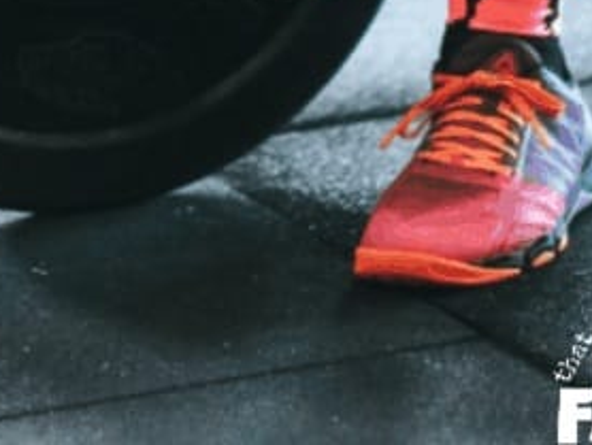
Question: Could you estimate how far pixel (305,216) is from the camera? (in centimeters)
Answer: 257.9 centimeters.

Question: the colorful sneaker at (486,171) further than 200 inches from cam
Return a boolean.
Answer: False

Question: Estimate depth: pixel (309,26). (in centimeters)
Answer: 257.1 centimeters.

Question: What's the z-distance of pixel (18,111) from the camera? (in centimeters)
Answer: 253.0 centimeters.

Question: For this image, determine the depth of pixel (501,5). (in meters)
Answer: 2.560 meters.

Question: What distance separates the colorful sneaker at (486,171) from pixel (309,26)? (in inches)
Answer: 6.2 inches.

